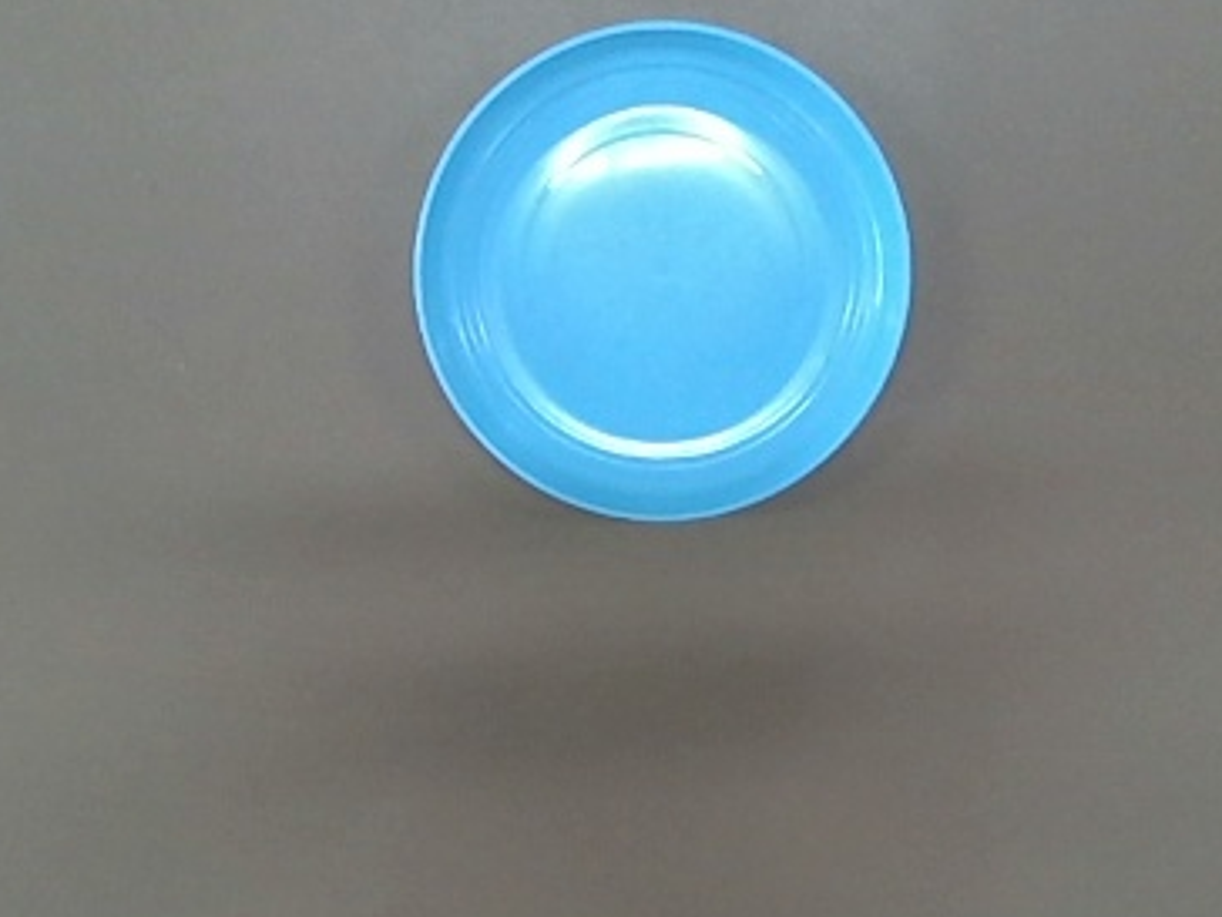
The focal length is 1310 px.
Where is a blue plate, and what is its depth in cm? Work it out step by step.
Location: (663, 260)
Edge pixels: (663, 25), (663, 518)
Apparent size = 518 - 25 = 493 px
Actual size ~ 19.5 cm
Depth = focal length * actual size / apparent size = 1310 * 19.5 / 493 = 51.8 cm
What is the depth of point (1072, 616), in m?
0.568
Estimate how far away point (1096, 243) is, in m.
0.535
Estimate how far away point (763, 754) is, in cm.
58.1
